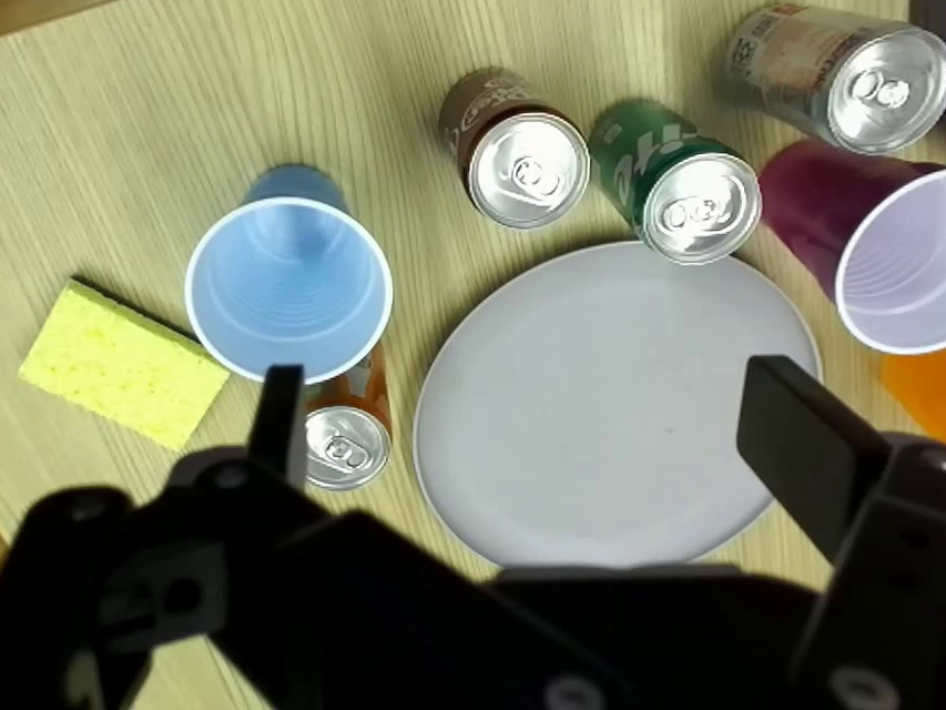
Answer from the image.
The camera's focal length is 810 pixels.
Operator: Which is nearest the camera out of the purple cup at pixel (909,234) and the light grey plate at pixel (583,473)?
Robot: purple cup
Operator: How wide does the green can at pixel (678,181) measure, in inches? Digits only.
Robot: 2.1
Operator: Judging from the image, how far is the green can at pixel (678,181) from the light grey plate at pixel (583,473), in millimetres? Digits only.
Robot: 255
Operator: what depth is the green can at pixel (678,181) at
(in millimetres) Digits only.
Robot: 362
